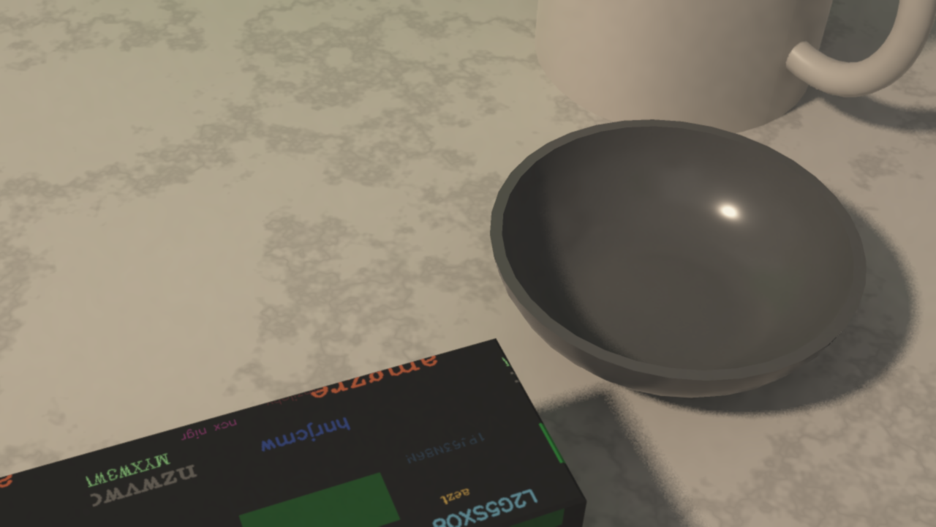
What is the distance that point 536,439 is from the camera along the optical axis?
0.254 metres

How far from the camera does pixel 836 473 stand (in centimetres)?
30.0

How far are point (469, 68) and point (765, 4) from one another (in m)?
0.098

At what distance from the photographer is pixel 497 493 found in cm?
24.5

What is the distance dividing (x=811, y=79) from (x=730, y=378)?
0.128 m

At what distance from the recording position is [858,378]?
0.321 metres

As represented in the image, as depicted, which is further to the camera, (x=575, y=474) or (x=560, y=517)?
(x=575, y=474)

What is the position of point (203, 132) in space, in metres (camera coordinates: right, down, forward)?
(-0.079, -0.039, 0.380)

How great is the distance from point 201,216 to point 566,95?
12.1 cm

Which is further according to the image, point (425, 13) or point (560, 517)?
point (425, 13)

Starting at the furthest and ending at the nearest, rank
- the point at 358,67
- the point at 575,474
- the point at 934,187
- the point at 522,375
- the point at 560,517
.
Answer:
the point at 358,67 → the point at 934,187 → the point at 522,375 → the point at 575,474 → the point at 560,517

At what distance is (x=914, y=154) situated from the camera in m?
0.386

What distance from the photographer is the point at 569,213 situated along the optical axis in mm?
344

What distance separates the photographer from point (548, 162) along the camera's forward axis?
338 millimetres

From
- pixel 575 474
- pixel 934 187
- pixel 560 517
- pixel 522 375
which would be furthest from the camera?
pixel 934 187

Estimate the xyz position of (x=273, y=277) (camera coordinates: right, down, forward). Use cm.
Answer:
(-5.2, 0.4, 33.9)

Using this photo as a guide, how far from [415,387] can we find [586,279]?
8.8 centimetres

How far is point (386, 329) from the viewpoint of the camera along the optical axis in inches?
12.86

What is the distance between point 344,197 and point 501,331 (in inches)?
2.61

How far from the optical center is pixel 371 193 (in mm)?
364

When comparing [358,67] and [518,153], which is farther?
[358,67]

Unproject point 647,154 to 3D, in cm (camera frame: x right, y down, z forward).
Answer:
(4.9, -3.0, 35.0)

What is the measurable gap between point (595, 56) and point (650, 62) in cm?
1.8
